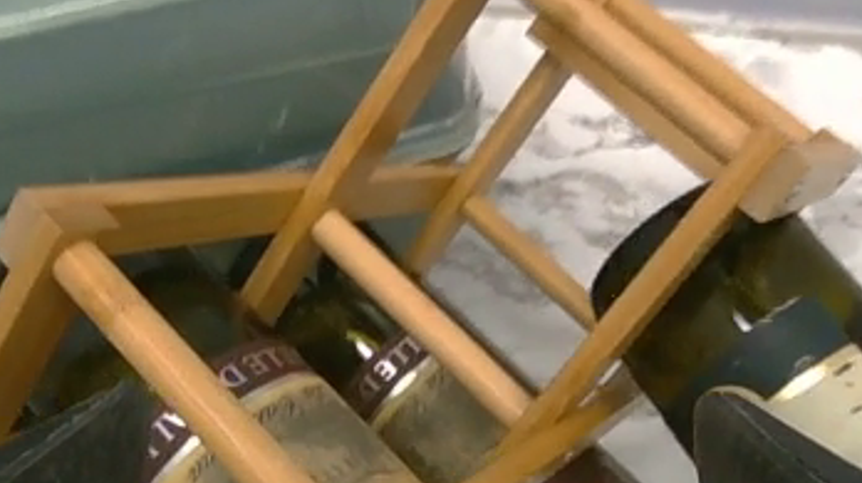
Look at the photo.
Want the rack at pixel (766, 167) closer to the image centre? Push it from which side, left or right? right
From which side should air be blown at the rack at pixel (766, 167) to move it toward the photo's middle, left or right? right
